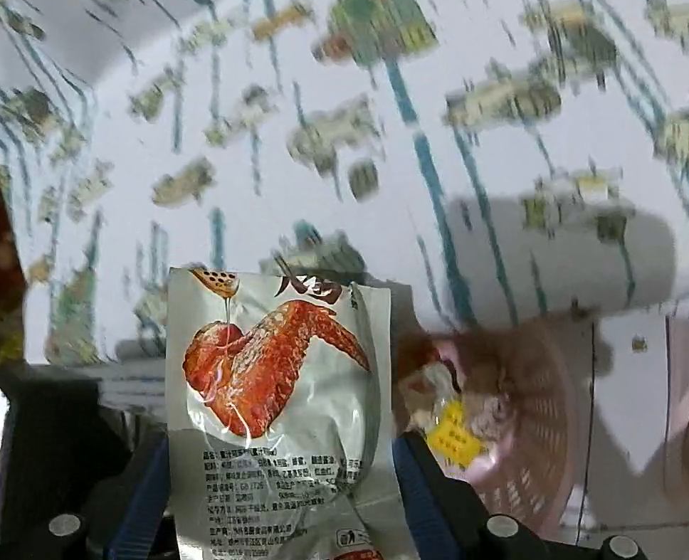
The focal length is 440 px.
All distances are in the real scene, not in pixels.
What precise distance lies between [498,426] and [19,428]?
0.414 m

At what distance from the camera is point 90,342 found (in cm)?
23.1

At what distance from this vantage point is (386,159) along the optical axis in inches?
7.19

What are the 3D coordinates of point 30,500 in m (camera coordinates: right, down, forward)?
(-0.084, 0.059, 0.085)

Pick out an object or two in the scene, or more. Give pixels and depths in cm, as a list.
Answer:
- yellow scrap (455, 434): 42.6 cm
- snack packet (285, 452): 10.8 cm

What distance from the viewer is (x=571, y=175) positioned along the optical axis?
15.1 centimetres

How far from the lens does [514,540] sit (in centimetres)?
6.8

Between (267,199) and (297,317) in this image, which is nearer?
(297,317)

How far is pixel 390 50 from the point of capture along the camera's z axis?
7.76 inches

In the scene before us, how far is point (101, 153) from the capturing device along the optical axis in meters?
0.273

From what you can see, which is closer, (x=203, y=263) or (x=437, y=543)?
(x=437, y=543)

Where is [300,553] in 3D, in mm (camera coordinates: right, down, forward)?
(-10, 73, 100)

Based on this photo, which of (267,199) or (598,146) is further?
(267,199)

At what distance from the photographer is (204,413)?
108 mm

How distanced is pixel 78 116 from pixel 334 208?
0.897 feet

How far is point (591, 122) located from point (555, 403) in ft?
0.611

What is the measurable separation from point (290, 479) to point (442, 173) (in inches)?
5.03

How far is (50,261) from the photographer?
0.887ft
